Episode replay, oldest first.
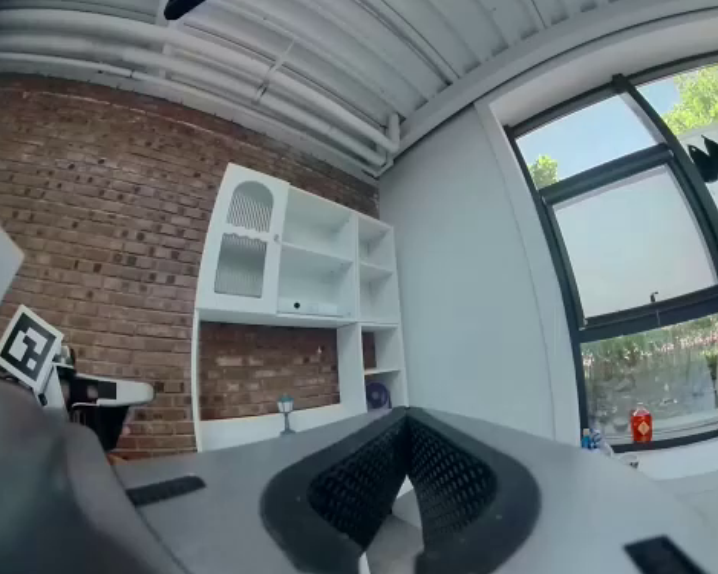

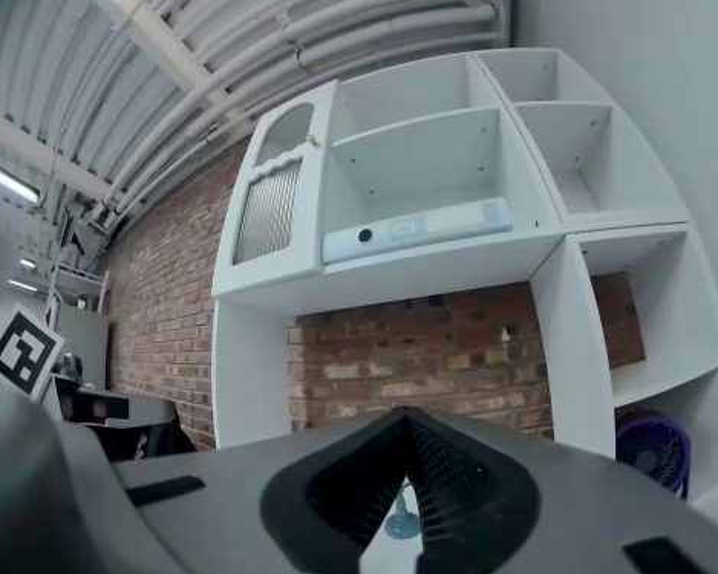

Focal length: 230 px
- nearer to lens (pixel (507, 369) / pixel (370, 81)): Pixel (507, 369).
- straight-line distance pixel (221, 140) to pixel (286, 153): 1.46m.
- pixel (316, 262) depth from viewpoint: 0.41m.
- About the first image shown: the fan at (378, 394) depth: 1.15m.
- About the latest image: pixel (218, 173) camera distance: 1.46m.
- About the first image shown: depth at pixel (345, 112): 1.34m.
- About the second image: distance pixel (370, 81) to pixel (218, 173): 1.34m.
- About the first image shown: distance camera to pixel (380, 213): 1.92m.
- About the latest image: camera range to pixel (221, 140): 1.49m.
